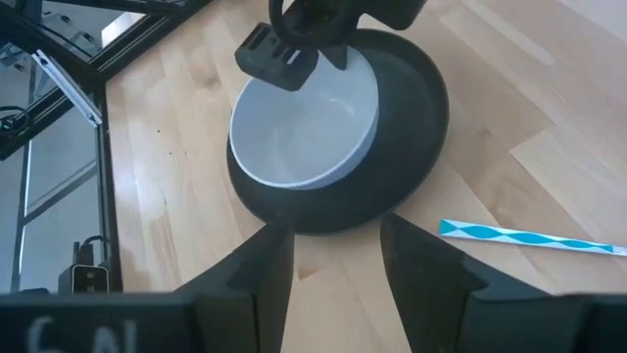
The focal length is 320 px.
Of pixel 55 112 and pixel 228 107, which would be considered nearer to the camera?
pixel 228 107

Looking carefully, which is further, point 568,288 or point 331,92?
point 331,92

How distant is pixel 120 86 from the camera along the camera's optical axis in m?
0.610

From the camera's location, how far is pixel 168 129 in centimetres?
49.8

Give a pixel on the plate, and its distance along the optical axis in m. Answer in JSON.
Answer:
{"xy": [411, 127], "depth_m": 0.328}

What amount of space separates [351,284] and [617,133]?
260 mm

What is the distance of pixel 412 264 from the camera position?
0.081 m

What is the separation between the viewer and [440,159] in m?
0.312

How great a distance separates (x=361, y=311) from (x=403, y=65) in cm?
26.5

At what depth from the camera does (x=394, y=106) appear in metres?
0.347

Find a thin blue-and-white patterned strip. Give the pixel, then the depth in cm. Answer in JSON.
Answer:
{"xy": [530, 236], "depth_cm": 25.8}

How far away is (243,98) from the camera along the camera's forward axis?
1.106ft

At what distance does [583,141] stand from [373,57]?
22.5 centimetres

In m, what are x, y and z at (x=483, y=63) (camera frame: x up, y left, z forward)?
(0.119, -0.179, 0.332)

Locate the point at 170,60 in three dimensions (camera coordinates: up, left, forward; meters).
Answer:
(0.211, 0.259, 0.573)

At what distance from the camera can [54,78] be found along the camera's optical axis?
0.553m

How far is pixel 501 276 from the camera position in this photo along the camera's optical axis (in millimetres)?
65

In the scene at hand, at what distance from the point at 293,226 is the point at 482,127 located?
20.9cm

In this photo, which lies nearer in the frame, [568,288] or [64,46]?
[568,288]
